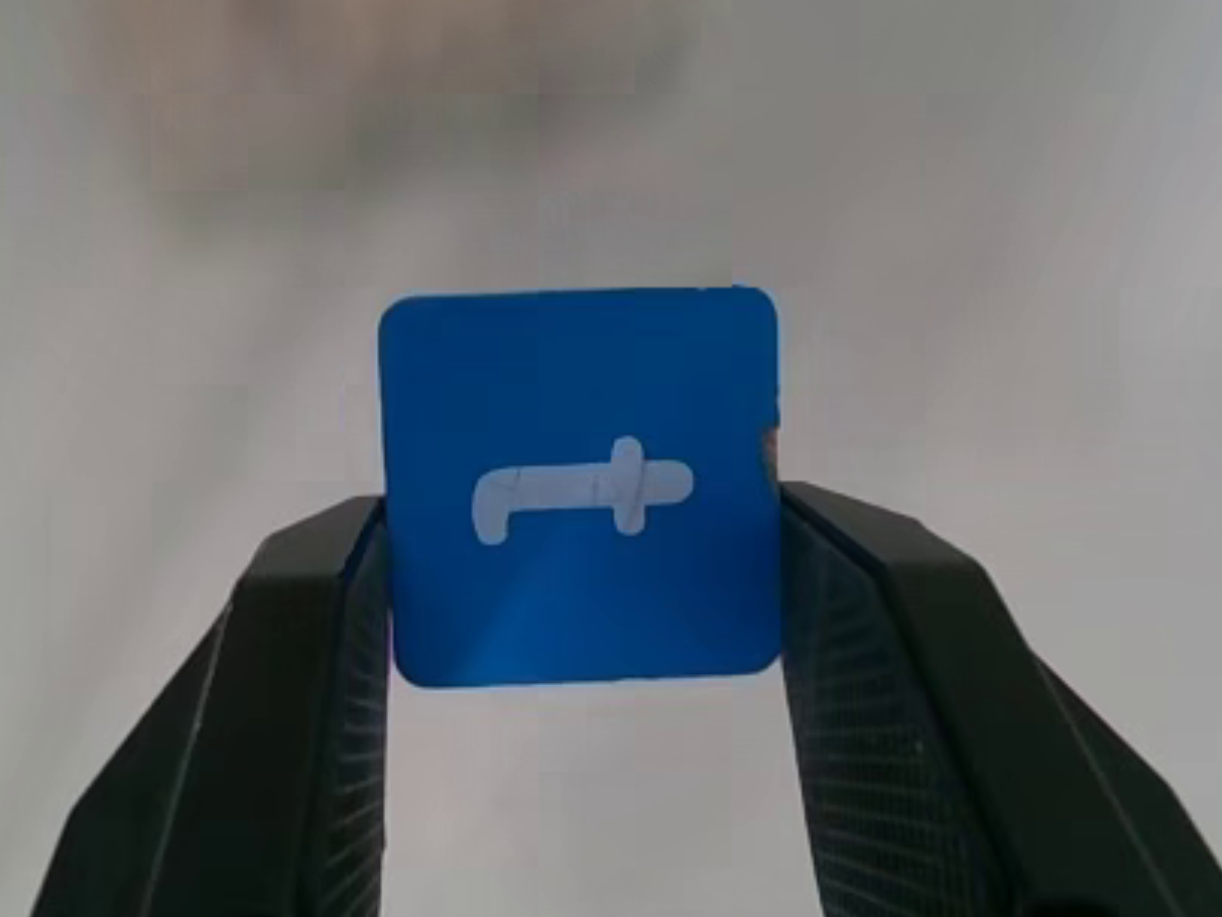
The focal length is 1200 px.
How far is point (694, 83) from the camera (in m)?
0.14
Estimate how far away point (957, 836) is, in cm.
6.2
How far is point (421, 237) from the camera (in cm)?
14.0
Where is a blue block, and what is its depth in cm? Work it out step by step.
Pixel: (582, 500)
Edge pixels: (387, 494), (774, 481)
Size in pixels = sqrt((774 - 387)**2 + (494 - 481)**2) = 387 px
Actual size ~ 3.1 cm
Distance = focal length * actual size / size in pixels = 1200 * 3.1 / 387 = 9.6 cm
